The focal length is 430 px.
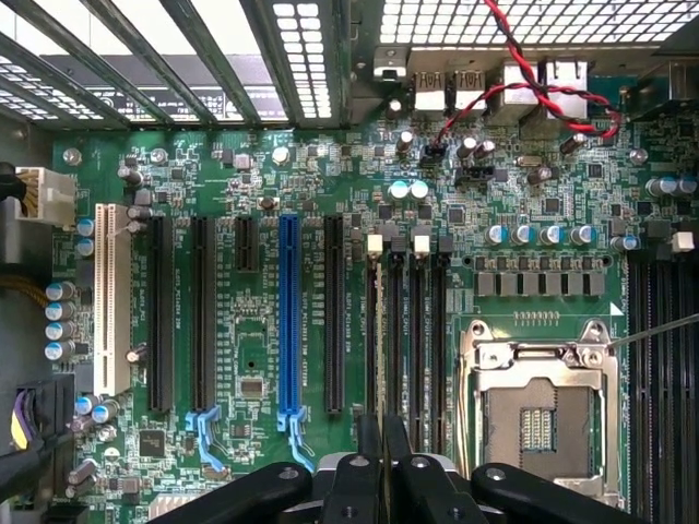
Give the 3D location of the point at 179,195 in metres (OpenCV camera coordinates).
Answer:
(-0.081, -0.034, 0.205)

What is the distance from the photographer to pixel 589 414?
0.661ft

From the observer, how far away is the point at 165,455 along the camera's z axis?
7.98 inches

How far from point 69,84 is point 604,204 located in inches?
9.24

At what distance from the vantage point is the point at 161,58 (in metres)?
0.143

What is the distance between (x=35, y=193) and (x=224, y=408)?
125 mm

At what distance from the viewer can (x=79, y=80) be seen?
8.11 inches

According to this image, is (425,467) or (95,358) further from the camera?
(95,358)

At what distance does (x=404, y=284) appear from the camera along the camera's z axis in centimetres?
20.2

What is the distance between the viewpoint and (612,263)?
20.4cm

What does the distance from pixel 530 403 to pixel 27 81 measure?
246mm

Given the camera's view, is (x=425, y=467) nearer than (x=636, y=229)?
Yes

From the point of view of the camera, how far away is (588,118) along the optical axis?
8.05 inches

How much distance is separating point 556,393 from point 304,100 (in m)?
0.174

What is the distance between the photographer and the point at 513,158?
0.673 ft

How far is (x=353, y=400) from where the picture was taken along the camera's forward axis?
0.666 feet

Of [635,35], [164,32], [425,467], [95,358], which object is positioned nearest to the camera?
[425,467]

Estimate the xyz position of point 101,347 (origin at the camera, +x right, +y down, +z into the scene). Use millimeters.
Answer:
(-110, 36, 189)

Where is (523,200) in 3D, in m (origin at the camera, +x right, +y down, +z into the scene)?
(0.084, -0.032, 0.205)

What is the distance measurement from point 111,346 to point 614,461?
23.8 centimetres

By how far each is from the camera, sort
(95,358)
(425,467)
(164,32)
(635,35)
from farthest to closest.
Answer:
(164,32) > (95,358) > (635,35) > (425,467)

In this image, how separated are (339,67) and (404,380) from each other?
0.449 ft

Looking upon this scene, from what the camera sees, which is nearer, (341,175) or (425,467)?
(425,467)
